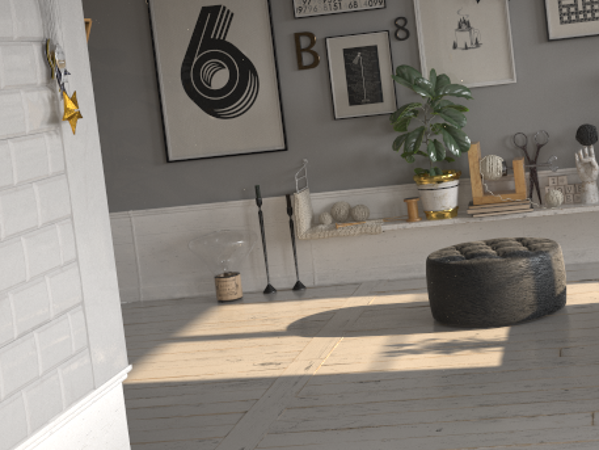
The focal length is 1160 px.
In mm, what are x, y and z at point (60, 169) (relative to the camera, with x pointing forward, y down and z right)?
(3211, -152, -636)

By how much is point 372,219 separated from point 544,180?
111 centimetres

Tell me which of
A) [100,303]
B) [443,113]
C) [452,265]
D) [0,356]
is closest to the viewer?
[0,356]

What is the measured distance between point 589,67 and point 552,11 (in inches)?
16.4

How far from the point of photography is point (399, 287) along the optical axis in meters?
7.12

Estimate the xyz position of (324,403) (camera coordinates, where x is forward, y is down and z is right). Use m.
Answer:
(4.97, 0.74, 0.11)

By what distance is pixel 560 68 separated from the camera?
23.0 feet

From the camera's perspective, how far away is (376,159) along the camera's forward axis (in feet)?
24.2

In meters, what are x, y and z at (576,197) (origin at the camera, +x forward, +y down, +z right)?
(7.00, -0.16, 1.69)

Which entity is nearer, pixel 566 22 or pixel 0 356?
pixel 0 356

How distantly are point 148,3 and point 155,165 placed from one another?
1058mm

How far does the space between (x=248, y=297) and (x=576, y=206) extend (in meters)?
2.15

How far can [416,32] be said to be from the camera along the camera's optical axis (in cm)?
718

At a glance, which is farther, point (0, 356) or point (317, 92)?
point (317, 92)

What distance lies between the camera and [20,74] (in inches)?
119

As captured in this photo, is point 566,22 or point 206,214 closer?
point 566,22

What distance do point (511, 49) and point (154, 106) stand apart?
2361 mm

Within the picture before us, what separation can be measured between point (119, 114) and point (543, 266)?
3217 mm

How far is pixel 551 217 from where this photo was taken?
716cm

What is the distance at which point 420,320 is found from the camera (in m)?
6.20

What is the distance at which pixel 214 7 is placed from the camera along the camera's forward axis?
7445 millimetres

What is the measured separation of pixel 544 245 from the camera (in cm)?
597

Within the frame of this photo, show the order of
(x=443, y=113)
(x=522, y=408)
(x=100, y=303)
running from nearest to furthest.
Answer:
(x=100, y=303) < (x=522, y=408) < (x=443, y=113)
